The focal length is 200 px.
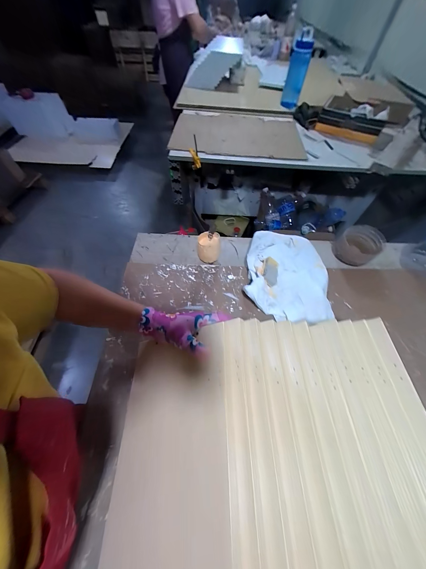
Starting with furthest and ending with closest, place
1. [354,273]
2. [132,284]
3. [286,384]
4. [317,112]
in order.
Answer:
[317,112] > [354,273] > [132,284] > [286,384]

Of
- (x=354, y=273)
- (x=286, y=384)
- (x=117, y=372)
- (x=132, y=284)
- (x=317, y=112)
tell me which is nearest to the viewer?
(x=286, y=384)

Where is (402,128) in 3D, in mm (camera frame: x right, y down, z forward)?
(1017, -838, 1071)

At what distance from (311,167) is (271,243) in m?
0.598

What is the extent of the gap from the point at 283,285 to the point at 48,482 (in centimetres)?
47.8

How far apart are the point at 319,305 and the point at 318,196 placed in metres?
1.276

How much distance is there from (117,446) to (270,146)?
54.77 inches

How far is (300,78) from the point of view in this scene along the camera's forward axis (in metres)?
1.143

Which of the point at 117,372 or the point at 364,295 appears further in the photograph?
the point at 364,295

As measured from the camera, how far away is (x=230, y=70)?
131.1 cm

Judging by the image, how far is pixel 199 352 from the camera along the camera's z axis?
0.296 m

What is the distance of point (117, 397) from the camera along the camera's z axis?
14.35 inches

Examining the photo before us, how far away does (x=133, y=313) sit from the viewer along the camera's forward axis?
0.351m

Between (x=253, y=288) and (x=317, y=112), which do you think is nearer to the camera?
(x=253, y=288)

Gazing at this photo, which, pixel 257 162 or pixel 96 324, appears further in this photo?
pixel 257 162

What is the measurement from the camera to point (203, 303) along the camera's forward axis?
476mm

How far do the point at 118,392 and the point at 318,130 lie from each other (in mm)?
1484

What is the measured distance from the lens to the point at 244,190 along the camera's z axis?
4.477 ft

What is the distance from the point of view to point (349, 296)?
1.658 ft

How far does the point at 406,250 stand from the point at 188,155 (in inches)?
35.48

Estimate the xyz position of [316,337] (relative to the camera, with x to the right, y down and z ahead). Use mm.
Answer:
(158, 80, 304)

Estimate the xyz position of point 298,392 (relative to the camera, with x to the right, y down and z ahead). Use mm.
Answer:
(115, 144, 266)

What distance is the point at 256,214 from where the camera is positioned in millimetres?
1512
